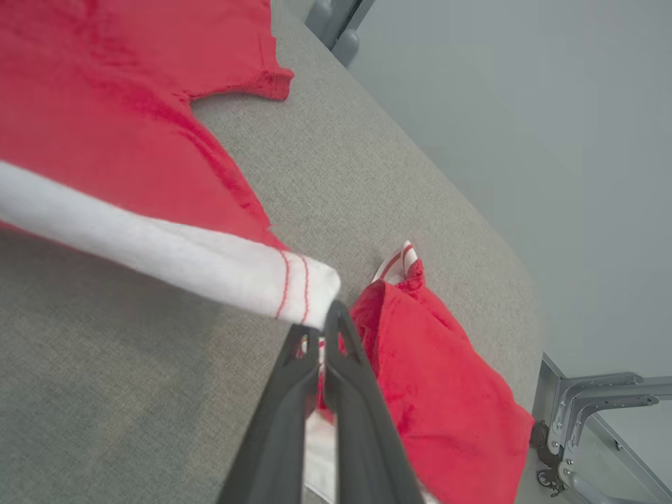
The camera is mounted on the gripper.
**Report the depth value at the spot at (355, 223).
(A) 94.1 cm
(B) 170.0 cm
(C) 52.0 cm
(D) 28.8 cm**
D

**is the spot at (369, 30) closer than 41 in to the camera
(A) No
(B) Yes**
B

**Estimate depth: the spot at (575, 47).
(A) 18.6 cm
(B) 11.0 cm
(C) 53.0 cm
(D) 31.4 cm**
C

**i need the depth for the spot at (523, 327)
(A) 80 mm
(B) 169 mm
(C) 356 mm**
C

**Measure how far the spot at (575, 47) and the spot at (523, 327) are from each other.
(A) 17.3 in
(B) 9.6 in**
A

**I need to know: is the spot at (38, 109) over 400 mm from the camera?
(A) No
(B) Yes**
A

